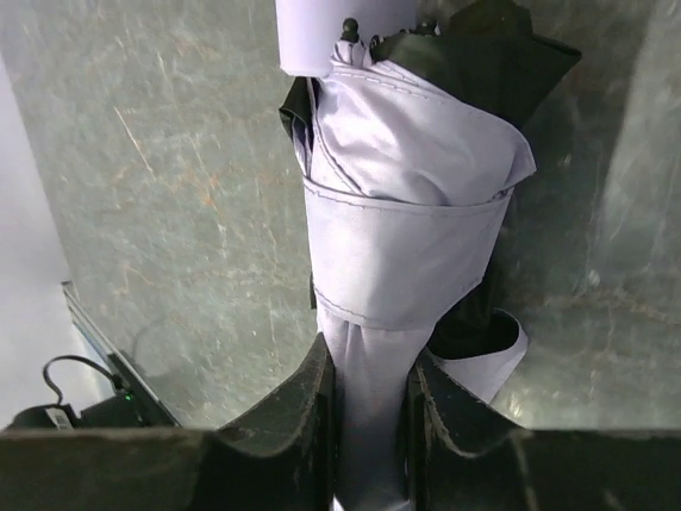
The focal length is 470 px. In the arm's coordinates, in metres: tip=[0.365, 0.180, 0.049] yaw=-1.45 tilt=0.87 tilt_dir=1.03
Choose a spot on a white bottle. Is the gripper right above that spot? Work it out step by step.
White bottle: pixel (307, 23)
Where the gripper would land: (444, 304)
Gap right in the image ≈ 0.002 m
Gap up in the image ≈ 0.088 m
Image right, in the arm's axes = (cos(yaw), sin(yaw)) = (cos(-1.45), sin(-1.45)) = (0.121, -0.993)
Image up, in the arm's axes = (-sin(yaw), cos(yaw)) = (0.993, 0.121)
Move = gap right * image right + gap up * image up = 0.002 * (0.121, -0.993) + 0.088 * (0.993, 0.121) = (0.088, 0.009) m
Goal = tip + move = (0.365, 0.180) + (0.088, 0.009) = (0.453, 0.189) m
Length of the move = sqrt(0.088^2 + 0.009^2) = 0.088 m
Lined up (within 0.02 m)? 0.088 >= 0.02, so no
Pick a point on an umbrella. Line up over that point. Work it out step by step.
Umbrella: pixel (413, 154)
Where the gripper would land: (444, 304)
Gap right in the image ≈ 0.028 m, after correcting for the viewing angle (in raw pixels, the point is left of the landing spot)
Gap up in the image ≈ 0.062 m
Image right, in the arm's axes = (cos(yaw), sin(yaw)) = (cos(-1.45), sin(-1.45)) = (0.121, -0.993)
Image up, in the arm's axes = (-sin(yaw), cos(yaw)) = (0.993, 0.121)
Move = gap right * image right + gap up * image up = 0.028 * (0.121, -0.993) + 0.062 * (0.993, 0.121) = (0.065, -0.020) m
Goal = tip + move = (0.365, 0.180) + (0.065, -0.020) = (0.430, 0.160) m
Length of the move = sqrt(0.065^2 + (-0.020)^2) = 0.068 m
Lined up before the move (within 0.02 m)? 0.068 >= 0.02, so no
